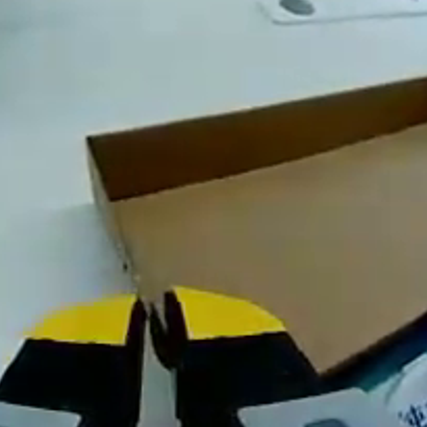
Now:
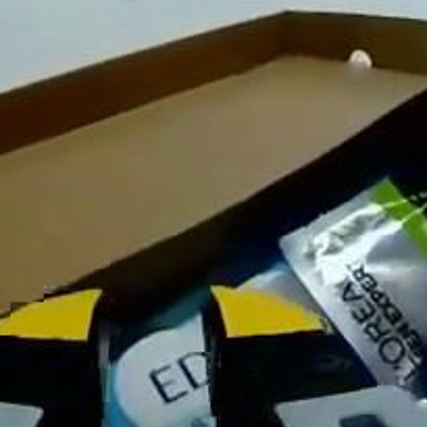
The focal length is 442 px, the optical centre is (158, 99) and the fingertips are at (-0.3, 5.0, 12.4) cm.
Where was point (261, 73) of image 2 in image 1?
[411, 137]
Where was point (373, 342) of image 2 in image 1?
out of view
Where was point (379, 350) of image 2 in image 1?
out of view
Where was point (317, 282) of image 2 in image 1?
out of view
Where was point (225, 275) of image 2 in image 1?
[400, 354]
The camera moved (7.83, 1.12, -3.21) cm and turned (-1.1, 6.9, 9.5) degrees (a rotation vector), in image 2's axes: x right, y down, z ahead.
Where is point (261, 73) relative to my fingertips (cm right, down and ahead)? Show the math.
In image 1: (411, 137)
Lens distortion: too large to triangulate
Depth ≈ 34.6 cm
Right of the camera = (x − centre x) × depth / focal length = (261 − 158) × 34.6 / 442 = 8.1 cm
Down from the camera = (y − centre y) × depth / focal length = (73 − 99) × 34.6 / 442 = -2.0 cm
From the fingertips = (right, down, depth) − fingertips = (8.1, -2.0, 34.6) − (-0.3, 5.0, 12.4) = (8.4, -7.0, 22.2) cm
Between the fingers? no
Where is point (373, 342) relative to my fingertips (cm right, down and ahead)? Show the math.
In image 1: out of view, so can't triangulate
Depth ≈ 15.2 cm
Right of the camera ≈ 9.2 cm
Down from the camera ≈ 10.4 cm
From the fingertips = (right, down, depth) − fingertips = (9.2, 10.4, 15.2) − (-0.3, 5.0, 12.4) = (9.5, 5.4, 2.8) cm
Between the fingers? no
